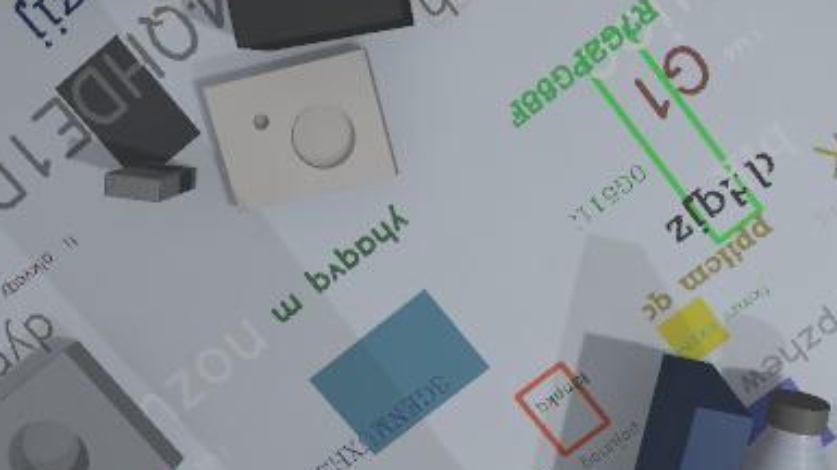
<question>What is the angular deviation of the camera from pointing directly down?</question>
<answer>11 degrees</answer>
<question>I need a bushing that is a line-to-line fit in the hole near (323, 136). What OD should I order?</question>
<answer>0.032 m</answer>
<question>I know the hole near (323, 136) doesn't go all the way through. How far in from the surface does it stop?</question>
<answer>0.005 m</answer>
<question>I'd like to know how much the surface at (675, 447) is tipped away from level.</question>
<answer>89 degrees</answer>
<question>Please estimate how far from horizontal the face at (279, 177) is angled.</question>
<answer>0 degrees</answer>
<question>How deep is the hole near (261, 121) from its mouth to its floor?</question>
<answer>0.006 m</answer>
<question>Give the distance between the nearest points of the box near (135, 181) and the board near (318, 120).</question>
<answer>0.018 m</answer>
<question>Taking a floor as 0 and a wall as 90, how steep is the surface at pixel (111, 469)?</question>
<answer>0 degrees</answer>
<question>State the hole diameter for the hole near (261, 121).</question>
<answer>0.008 m</answer>
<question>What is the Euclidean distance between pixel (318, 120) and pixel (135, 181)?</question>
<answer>0.092 m</answer>
